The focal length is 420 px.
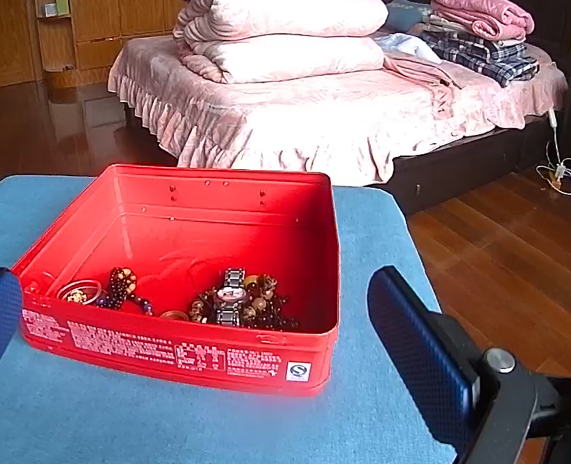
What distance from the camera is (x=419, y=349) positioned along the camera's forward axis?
0.091 meters

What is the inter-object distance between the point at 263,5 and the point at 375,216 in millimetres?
887

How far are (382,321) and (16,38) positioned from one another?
4135 millimetres

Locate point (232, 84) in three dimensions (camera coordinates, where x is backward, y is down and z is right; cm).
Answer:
(-119.5, -43.5, -14.9)

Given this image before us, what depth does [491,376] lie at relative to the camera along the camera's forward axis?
0.074 m

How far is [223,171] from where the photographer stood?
454 mm

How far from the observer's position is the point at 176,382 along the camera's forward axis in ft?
0.983

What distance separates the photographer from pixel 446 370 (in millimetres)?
79

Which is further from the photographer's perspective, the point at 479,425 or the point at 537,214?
the point at 537,214

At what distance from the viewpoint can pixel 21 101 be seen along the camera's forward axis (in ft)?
9.274

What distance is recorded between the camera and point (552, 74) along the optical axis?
1.747 meters

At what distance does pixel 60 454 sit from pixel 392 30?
2.682 metres

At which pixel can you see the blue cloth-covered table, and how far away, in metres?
(125, 461), 0.237 metres

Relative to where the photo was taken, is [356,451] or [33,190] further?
[33,190]

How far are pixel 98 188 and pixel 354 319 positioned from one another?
29.3 centimetres

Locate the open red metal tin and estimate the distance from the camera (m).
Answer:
[284, 228], 0.482 m

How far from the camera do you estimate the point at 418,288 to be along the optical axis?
40.4cm

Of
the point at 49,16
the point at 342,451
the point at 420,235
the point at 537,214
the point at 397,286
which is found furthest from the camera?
the point at 49,16

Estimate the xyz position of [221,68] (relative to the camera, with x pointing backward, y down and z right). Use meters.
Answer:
(-1.209, -0.495, -0.185)
